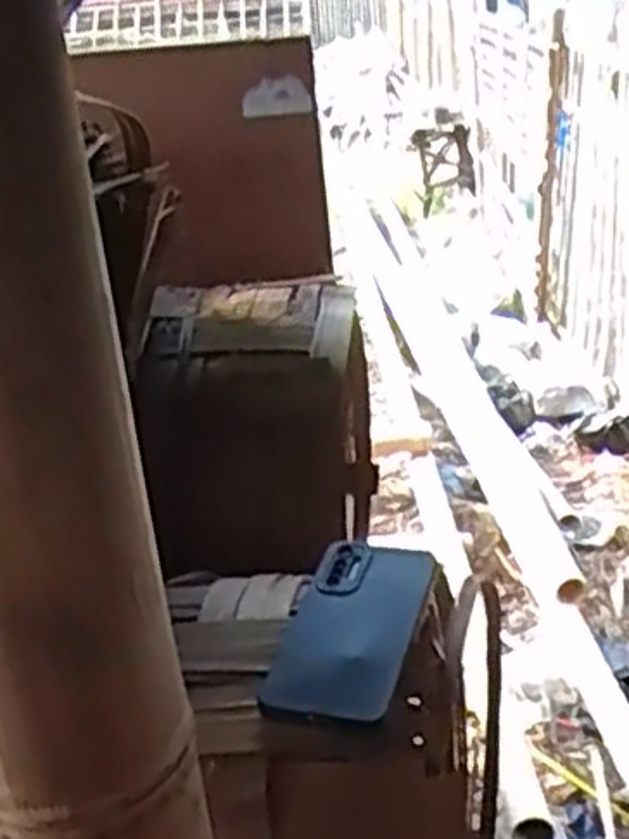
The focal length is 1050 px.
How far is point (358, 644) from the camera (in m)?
0.64
